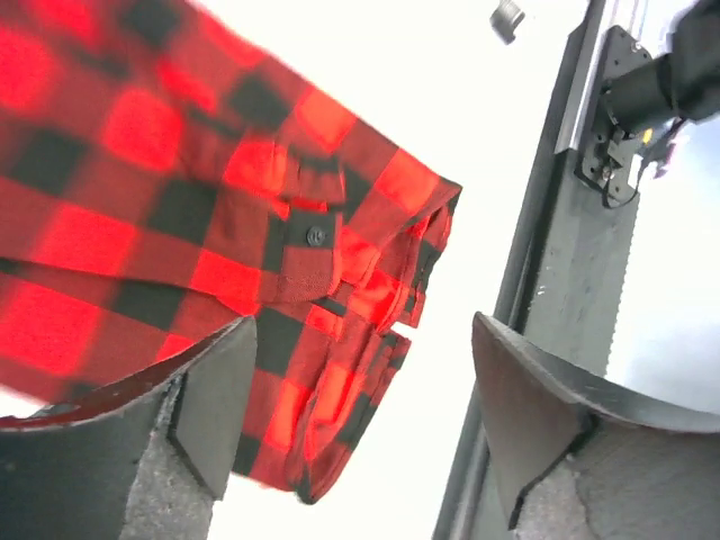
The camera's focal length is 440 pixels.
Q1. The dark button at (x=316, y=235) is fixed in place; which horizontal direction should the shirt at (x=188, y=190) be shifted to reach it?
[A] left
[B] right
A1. B

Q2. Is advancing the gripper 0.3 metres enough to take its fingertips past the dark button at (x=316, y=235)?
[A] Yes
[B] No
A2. A

